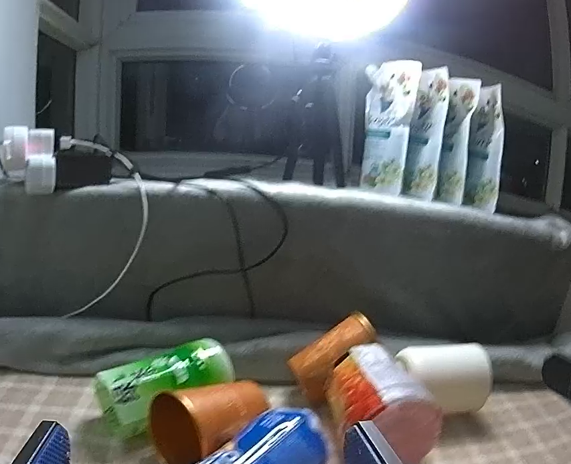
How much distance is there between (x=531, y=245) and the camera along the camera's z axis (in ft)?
1.62

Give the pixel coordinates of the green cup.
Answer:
(162,381)

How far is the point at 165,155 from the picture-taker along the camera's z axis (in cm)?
116.1

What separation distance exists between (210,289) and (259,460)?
239mm

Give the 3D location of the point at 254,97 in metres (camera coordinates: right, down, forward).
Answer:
(-0.077, -0.402, 1.182)

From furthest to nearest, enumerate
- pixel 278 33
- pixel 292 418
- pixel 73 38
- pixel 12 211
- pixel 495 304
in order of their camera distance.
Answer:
pixel 278 33, pixel 73 38, pixel 495 304, pixel 12 211, pixel 292 418

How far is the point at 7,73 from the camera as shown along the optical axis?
52.5cm

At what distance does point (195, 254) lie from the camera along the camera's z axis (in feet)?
1.42

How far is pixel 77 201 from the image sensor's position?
404 mm

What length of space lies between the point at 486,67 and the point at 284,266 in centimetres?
121.3

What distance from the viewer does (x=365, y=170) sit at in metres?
0.67

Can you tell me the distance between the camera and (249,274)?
445mm

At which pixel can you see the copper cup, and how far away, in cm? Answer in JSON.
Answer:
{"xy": [203, 419], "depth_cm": 26.0}

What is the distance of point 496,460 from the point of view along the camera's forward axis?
0.32m

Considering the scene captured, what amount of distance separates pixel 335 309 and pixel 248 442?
0.805 feet

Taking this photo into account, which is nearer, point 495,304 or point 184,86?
point 495,304

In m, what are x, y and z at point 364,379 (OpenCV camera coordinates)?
(0.067, 0.115, 0.315)

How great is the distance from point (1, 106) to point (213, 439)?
0.59 metres

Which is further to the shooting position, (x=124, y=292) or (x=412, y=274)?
(x=412, y=274)
